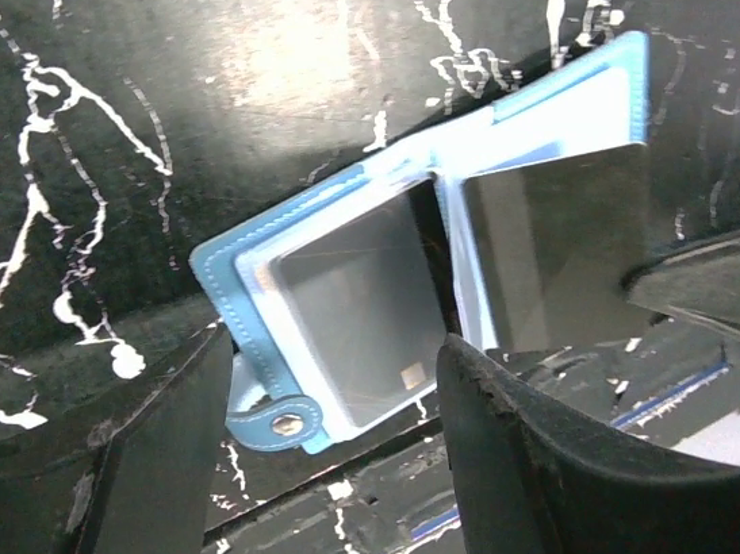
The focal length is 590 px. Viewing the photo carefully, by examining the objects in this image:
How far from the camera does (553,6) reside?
0.180 meters

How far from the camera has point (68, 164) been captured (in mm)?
138

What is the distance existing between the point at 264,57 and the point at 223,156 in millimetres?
28

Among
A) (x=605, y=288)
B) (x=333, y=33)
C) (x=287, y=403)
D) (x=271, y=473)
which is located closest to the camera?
(x=333, y=33)

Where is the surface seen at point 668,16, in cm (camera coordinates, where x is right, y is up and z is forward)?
(10.3, 9.0, 20.5)

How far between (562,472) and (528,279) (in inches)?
5.63

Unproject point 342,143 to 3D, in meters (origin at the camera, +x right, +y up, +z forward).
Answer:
(-0.008, 0.039, 0.170)

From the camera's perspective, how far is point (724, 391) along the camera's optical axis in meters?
0.380

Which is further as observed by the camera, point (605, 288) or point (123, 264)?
point (605, 288)

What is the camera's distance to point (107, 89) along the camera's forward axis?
0.134 metres

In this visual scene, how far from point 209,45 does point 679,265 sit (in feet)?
0.521

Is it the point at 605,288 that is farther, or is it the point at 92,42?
the point at 605,288

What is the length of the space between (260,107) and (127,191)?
4.1cm

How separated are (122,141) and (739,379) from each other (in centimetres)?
39.3

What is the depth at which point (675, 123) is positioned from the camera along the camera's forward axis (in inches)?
9.20

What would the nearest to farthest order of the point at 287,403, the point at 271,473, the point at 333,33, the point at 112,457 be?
the point at 112,457 < the point at 333,33 < the point at 287,403 < the point at 271,473

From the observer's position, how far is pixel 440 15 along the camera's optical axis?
6.48 inches

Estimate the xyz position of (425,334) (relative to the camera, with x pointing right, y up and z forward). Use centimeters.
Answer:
(2.0, -2.1, 21.6)

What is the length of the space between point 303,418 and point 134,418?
10.4 centimetres

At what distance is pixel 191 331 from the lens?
0.177 metres

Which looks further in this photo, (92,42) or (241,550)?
(241,550)

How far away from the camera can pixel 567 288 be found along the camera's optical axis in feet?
0.677

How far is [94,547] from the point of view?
0.067 meters
